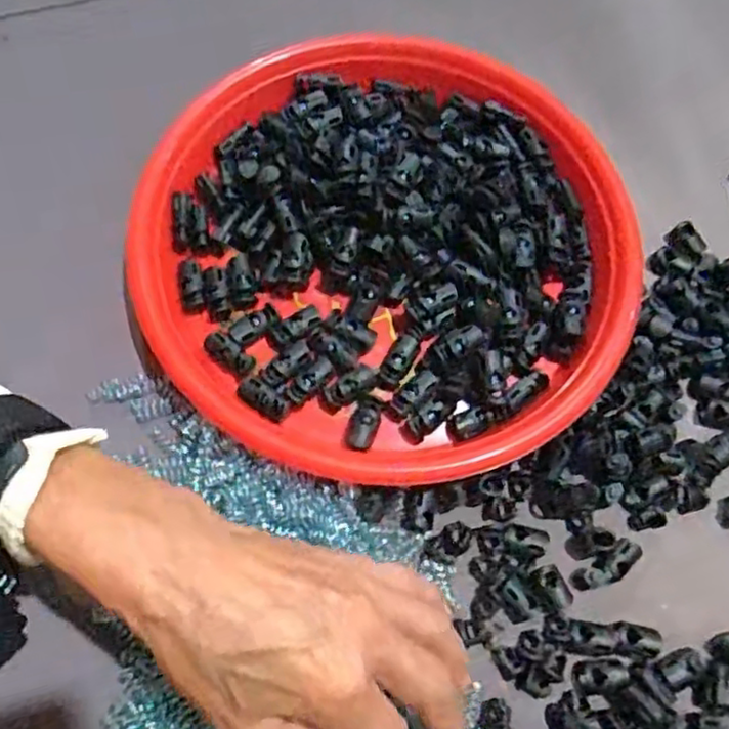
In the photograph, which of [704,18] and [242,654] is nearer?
[242,654]

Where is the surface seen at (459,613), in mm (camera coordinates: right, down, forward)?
(43, 114, 313)

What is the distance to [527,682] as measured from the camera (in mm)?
300

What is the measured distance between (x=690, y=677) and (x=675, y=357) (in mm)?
155

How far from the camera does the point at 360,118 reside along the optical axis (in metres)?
0.381

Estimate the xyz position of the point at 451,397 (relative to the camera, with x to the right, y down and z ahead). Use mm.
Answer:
(43, 17, 345)

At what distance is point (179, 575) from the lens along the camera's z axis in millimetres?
235

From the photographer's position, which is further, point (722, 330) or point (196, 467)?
point (722, 330)

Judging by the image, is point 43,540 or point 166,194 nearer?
point 43,540

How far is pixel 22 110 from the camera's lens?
1.456ft

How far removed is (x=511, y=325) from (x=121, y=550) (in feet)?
0.711

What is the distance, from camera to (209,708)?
0.227m

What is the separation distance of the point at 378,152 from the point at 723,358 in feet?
0.686

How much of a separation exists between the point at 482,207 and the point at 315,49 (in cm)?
13.2

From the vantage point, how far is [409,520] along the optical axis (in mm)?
326

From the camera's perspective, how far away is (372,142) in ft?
1.220

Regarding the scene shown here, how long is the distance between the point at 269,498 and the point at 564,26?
1.319 feet

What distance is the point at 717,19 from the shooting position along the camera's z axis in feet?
1.735

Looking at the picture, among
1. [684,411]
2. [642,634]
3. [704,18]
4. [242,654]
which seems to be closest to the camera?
[242,654]

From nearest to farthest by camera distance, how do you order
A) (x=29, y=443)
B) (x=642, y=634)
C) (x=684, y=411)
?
(x=29, y=443) → (x=642, y=634) → (x=684, y=411)

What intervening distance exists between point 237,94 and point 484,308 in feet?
0.596

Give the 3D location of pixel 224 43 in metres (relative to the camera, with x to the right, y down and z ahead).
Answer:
(-0.092, -0.212, 0.462)

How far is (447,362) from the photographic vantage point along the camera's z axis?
1.140 feet
